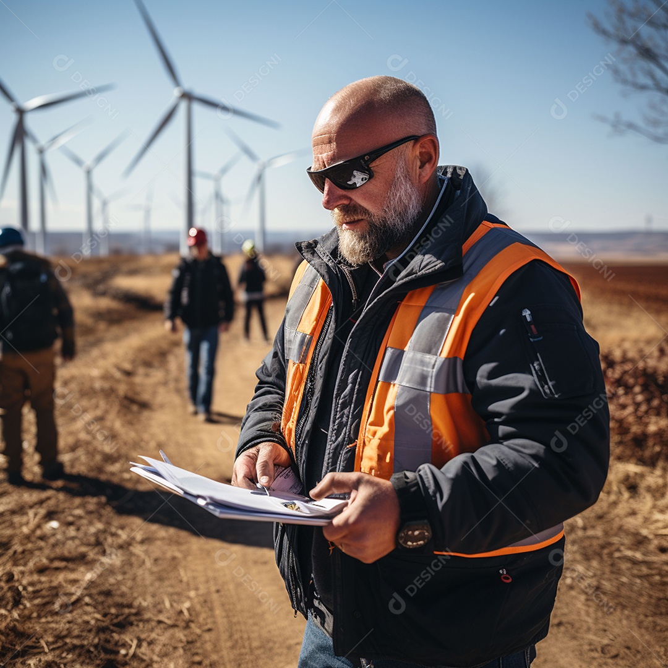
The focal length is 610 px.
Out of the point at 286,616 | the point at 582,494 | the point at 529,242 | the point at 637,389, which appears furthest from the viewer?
the point at 637,389

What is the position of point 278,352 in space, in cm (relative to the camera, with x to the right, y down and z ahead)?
(-21, 7, 229)

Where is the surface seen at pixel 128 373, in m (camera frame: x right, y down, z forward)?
(-3.70, 0.71, 10.92)

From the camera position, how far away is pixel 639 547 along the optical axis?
4707 millimetres

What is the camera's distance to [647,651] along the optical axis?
353cm

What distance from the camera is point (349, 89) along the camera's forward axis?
5.86 ft

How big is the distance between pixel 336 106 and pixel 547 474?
1.17 meters

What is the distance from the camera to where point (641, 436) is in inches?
246

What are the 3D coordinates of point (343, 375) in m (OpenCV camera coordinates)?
(0.03, 0.12, 1.73)

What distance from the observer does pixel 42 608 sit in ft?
12.4

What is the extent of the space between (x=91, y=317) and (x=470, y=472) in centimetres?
1809

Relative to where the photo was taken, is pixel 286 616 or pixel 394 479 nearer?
pixel 394 479

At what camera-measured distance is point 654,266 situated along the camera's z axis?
2633 inches

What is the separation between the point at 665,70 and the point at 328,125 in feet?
22.7

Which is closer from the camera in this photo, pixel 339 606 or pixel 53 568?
pixel 339 606

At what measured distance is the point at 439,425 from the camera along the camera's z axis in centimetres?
152

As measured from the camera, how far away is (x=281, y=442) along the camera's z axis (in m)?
2.06

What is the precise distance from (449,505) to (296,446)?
2.28ft

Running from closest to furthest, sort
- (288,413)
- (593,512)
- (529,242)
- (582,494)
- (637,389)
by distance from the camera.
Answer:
(582,494), (529,242), (288,413), (593,512), (637,389)

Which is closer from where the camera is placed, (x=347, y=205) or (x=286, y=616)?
(x=347, y=205)

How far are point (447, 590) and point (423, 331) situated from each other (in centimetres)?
69

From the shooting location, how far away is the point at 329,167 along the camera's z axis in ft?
5.93

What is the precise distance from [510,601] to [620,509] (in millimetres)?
4378
